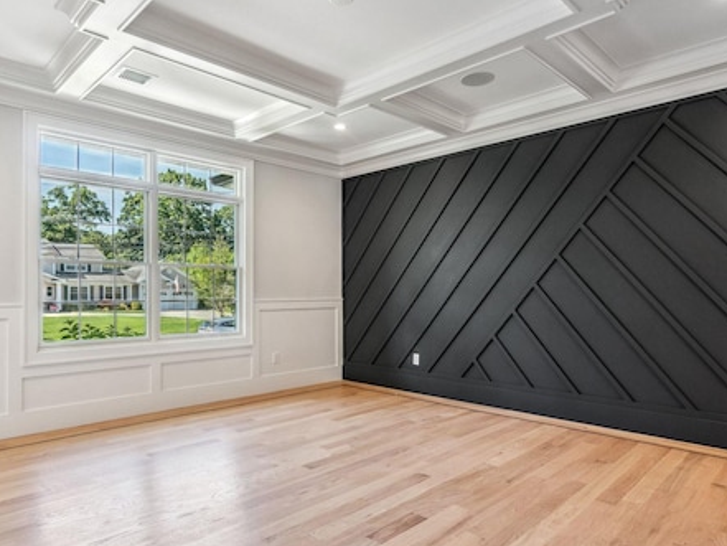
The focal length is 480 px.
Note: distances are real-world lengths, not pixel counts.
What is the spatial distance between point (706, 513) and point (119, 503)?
2.95m

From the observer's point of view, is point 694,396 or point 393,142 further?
point 393,142

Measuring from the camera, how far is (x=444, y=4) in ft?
9.12

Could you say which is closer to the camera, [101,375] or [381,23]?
[381,23]

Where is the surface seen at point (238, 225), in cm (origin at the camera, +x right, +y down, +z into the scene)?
(-132, -49, 510)

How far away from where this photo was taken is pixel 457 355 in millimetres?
4743

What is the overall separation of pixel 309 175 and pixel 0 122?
2.89 metres

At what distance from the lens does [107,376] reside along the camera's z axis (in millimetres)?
4047

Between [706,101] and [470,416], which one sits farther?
[470,416]

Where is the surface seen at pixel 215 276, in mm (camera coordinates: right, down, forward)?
(-1506, 41, 4903)

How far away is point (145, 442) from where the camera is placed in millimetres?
3470

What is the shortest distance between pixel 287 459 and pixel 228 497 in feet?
2.01

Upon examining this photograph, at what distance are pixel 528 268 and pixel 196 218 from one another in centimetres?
319

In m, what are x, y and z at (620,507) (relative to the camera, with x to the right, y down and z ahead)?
(1.30, 1.19, 2.37)

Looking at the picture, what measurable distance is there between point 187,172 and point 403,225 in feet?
7.45

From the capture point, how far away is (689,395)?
133 inches

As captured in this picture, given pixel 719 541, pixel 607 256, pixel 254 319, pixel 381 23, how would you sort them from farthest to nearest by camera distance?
pixel 254 319, pixel 607 256, pixel 381 23, pixel 719 541

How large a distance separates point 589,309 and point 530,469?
1.57 m

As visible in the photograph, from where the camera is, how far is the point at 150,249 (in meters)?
4.43

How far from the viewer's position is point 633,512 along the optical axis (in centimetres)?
232

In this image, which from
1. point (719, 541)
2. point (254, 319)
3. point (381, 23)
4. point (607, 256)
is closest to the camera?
point (719, 541)

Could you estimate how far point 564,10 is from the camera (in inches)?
103

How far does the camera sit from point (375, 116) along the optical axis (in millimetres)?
4447
